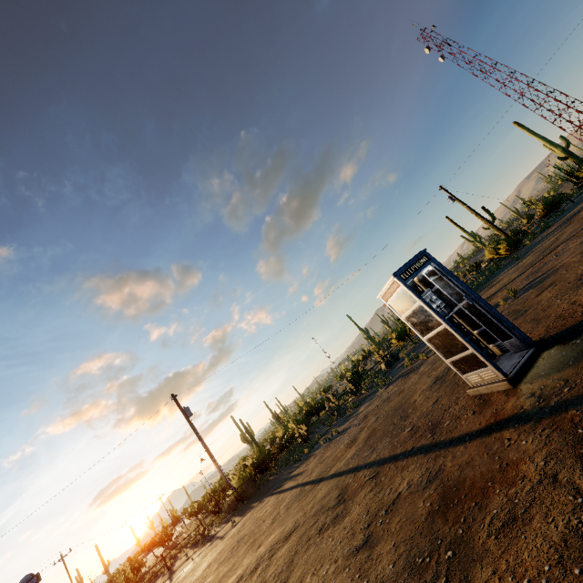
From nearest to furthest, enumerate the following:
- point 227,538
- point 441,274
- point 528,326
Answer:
point 441,274, point 528,326, point 227,538

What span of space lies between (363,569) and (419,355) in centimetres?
1236

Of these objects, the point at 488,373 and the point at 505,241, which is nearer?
the point at 488,373

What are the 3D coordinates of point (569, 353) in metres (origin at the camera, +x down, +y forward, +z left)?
(0.94, 4.41, -4.21)

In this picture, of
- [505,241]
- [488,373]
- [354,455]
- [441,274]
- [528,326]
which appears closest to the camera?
[488,373]

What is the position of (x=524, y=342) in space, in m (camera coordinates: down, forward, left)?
(0.91, 5.27, -4.20)

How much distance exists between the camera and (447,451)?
4742 millimetres

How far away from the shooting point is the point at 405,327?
3055 centimetres

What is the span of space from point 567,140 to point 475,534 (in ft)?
132

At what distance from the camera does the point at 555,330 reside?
5430 mm

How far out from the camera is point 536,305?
299 inches

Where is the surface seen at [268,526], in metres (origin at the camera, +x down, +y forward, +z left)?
(7.19, 8.94, 0.71)

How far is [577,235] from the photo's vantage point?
11.1m

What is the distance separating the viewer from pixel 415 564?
316 centimetres

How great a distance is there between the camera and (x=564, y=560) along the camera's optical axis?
2100mm

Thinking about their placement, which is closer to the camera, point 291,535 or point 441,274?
point 441,274

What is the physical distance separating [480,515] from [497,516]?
0.25m

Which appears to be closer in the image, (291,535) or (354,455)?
(291,535)

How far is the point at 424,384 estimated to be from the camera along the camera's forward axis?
9.59m

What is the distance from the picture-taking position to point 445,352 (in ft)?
19.0

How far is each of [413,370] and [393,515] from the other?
9.82 metres

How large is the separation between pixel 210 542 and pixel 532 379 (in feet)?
52.9

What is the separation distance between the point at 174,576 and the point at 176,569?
1304 mm
